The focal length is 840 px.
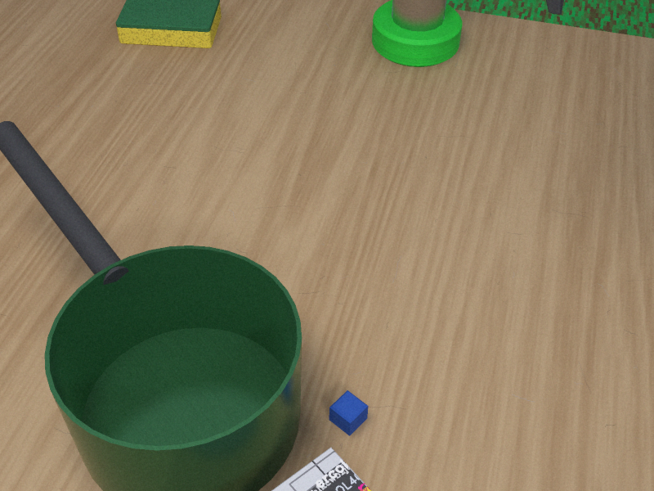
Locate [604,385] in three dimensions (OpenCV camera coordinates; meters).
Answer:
(0.216, 0.108, 0.651)

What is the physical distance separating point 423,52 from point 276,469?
52.1 cm

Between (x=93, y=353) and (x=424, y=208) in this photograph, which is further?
(x=424, y=208)

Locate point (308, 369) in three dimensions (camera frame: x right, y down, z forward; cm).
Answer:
(-1.4, 9.7, 65.9)

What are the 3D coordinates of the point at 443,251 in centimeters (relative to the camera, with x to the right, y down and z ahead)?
(10.4, 0.5, 74.8)

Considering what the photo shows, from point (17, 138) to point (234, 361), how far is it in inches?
9.66

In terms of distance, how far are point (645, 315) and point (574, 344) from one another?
0.073 m

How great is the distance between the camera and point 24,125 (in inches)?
34.14

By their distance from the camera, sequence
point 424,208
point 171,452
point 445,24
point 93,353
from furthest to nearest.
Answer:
1. point 445,24
2. point 424,208
3. point 93,353
4. point 171,452

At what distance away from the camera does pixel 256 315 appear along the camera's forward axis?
64.6 centimetres

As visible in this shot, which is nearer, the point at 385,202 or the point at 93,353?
the point at 93,353

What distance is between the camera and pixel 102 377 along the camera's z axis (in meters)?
0.647

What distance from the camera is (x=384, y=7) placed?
0.967 metres

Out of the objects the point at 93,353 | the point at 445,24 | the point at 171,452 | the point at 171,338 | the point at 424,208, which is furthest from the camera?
the point at 445,24

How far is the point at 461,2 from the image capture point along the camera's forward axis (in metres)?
2.689

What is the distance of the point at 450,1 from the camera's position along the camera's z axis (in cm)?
269.5

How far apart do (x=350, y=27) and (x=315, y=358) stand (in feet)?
1.596

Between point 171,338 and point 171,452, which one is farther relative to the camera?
point 171,338

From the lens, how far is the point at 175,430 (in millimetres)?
615

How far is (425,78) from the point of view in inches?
36.67

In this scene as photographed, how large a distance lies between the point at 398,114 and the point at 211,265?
340mm

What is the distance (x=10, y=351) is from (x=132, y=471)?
200 mm

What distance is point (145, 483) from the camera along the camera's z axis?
1.758 ft
